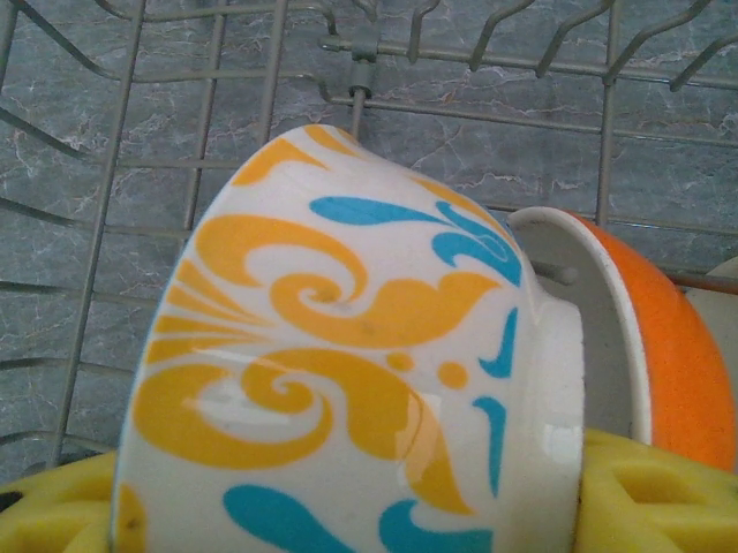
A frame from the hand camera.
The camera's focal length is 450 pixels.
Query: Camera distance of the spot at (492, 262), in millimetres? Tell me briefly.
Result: The depth of the spot at (492, 262) is 72 millimeters.
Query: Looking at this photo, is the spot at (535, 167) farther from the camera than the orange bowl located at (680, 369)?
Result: yep
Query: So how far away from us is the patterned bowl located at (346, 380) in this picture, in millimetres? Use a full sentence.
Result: The distance from the camera to the patterned bowl located at (346, 380) comes out to 60 millimeters.
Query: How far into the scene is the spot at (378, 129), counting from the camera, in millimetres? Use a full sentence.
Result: The distance from the camera to the spot at (378, 129) comes out to 230 millimeters.
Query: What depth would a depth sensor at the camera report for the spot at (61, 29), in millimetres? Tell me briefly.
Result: The spot at (61, 29) is at a depth of 240 millimeters.
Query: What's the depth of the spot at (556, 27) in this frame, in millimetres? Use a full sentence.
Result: Measured from the camera, the spot at (556, 27) is 237 millimeters away.
